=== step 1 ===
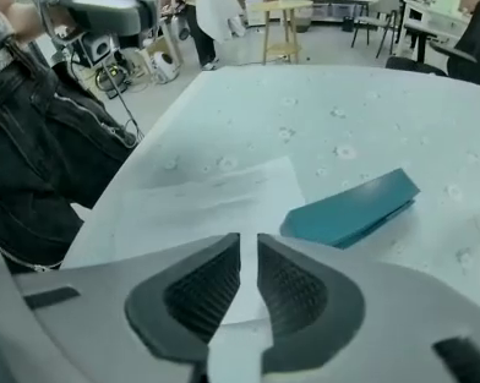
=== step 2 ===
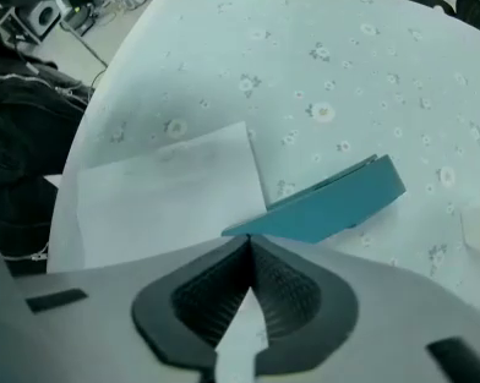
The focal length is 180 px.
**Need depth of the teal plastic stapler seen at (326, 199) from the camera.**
Close to 10.4 cm.

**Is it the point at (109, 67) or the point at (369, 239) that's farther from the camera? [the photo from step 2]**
The point at (109, 67), it's more distant.

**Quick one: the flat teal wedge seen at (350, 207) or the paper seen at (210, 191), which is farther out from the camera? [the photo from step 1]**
The farther one is the paper.

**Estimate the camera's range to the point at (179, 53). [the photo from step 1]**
Roughly 228.0 cm.

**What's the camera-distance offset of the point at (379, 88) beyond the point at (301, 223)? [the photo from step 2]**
3.8 cm farther.

